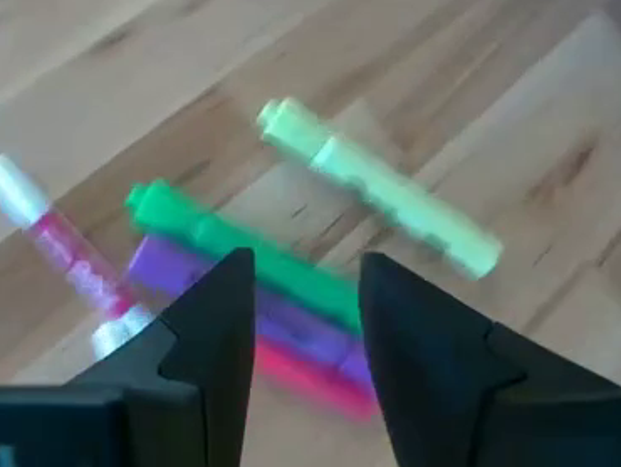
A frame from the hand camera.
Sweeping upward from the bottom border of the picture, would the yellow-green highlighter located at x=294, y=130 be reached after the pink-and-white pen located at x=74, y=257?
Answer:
yes
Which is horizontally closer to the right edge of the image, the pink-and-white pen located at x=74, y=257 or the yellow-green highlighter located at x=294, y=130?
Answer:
the yellow-green highlighter
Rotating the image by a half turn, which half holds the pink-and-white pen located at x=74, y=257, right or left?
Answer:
right
